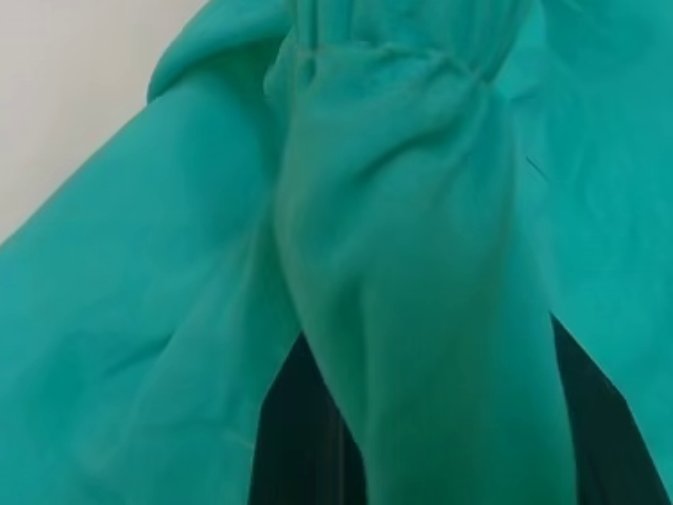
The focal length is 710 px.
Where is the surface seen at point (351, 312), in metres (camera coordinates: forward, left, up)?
(0.066, -0.001, -0.005)

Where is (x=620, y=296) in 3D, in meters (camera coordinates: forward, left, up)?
(0.114, -0.046, -0.007)

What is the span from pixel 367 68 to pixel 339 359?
0.089 feet

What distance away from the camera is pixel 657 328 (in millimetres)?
112

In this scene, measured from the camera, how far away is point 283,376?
0.07 metres

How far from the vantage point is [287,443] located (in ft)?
0.22

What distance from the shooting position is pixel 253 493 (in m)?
0.06

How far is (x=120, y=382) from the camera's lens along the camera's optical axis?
11.9 cm

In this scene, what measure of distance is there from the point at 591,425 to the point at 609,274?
53 mm

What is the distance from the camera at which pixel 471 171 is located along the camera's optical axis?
0.06m

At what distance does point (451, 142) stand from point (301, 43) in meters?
0.02

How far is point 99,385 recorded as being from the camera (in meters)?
0.12

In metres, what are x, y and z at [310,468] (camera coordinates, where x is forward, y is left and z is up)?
(0.066, 0.002, -0.019)

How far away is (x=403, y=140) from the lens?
64mm

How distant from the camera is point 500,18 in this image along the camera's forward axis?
0.07 meters

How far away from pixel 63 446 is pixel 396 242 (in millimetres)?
80
